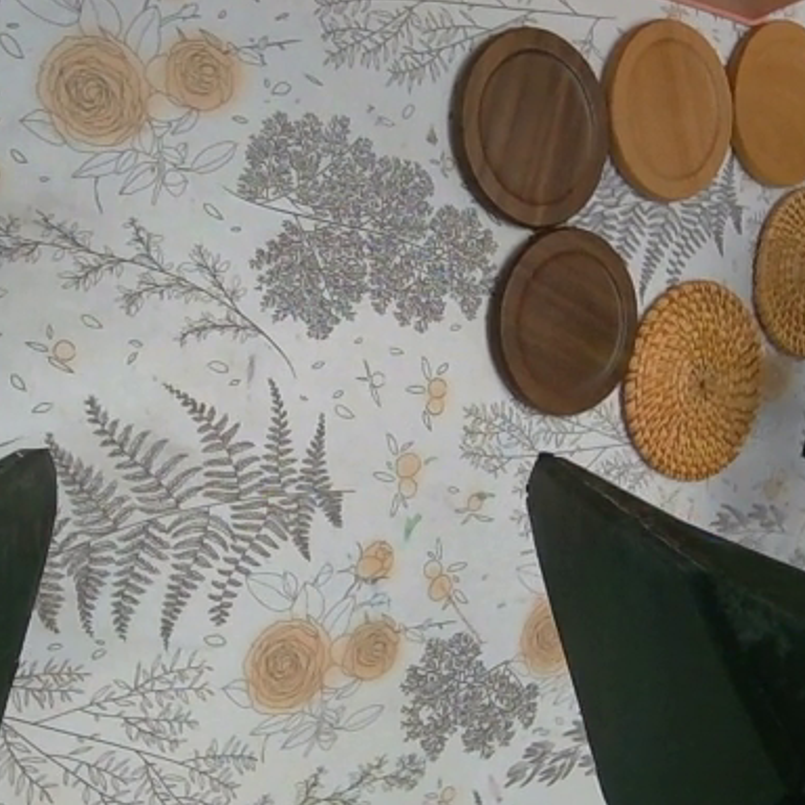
Query: Is the woven coaster seen at <690, 386> to the left or right of the dark brown coaster seen at <533, 122> in the image?
Result: Right.
Query: Starting from the dark brown coaster seen at <533, 122>, which way in the image do you go to reach the woven coaster seen at <690, 386>: up or down?
Result: Down.
